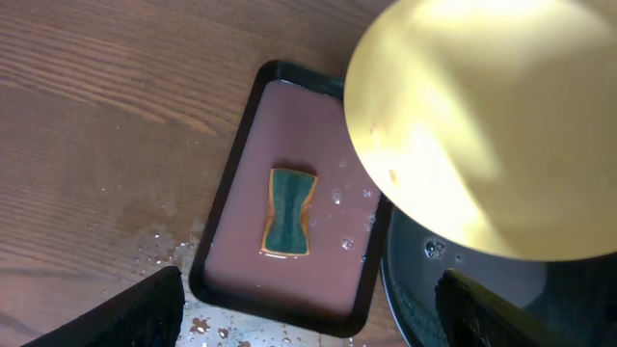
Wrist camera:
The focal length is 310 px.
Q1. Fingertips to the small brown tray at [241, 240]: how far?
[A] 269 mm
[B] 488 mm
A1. A

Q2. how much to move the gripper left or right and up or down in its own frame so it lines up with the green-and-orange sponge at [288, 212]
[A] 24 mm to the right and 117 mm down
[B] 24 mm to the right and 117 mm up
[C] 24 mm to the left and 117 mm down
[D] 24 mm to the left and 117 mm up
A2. C

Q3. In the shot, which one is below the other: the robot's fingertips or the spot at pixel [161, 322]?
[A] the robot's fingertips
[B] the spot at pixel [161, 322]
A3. B

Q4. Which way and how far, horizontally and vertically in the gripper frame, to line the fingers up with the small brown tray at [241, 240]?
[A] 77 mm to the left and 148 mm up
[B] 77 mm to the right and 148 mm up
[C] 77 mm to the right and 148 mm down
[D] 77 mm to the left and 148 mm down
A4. D

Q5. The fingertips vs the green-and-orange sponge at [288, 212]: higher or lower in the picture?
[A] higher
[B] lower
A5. B

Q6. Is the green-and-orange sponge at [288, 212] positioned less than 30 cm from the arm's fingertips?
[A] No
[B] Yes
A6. B

